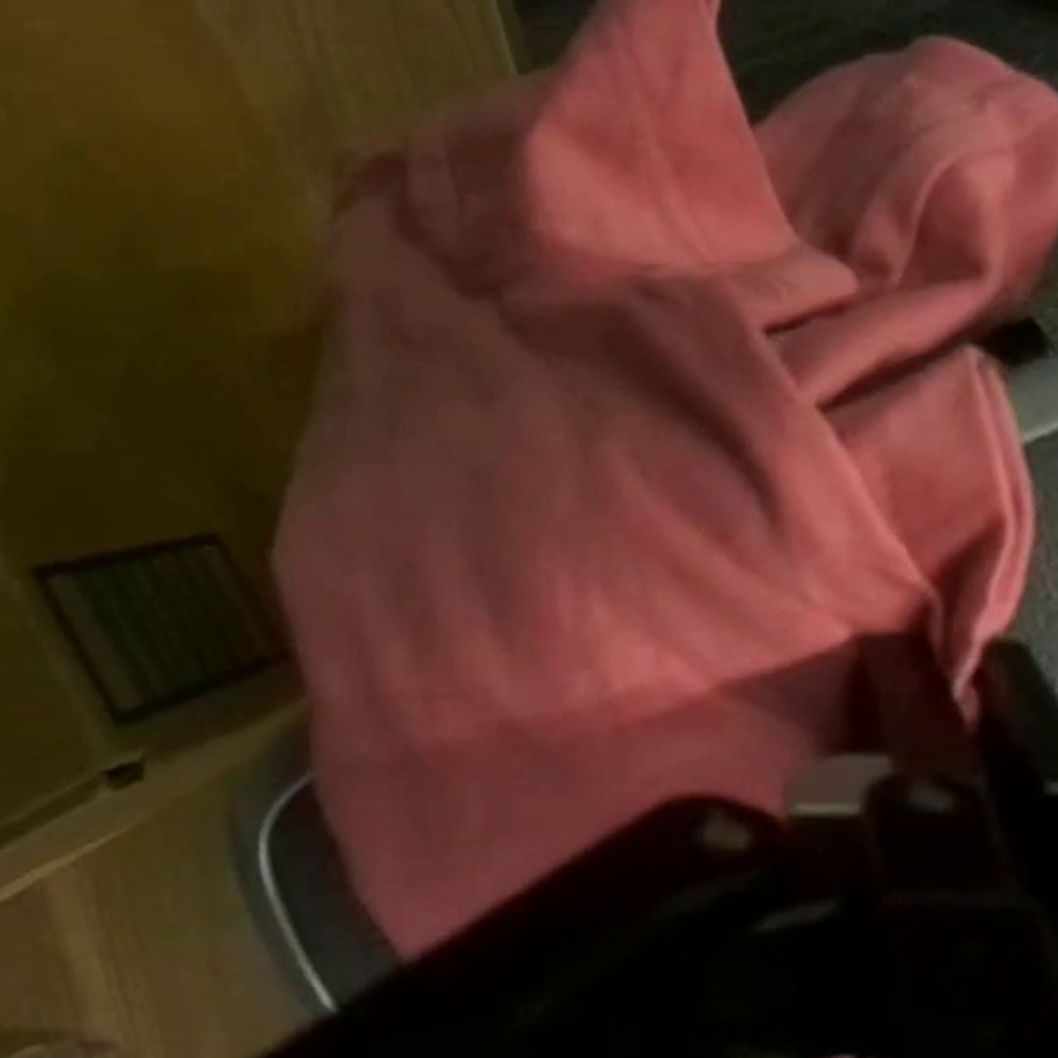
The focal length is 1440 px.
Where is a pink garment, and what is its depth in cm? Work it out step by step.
Location: (662, 475)
Edges: (317, 769), (1020, 75)
Size in the image = sqrt((1020 - 317)**2 + (769 - 75)**2) = 988 px
Real size ~ 12.2 cm
Distance from the camera = focal length * real size / size in the image = 1440 * 12.2 / 988 = 17.8 cm
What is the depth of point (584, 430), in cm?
17.0
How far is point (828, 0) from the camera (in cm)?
126.7
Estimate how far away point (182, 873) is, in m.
0.59
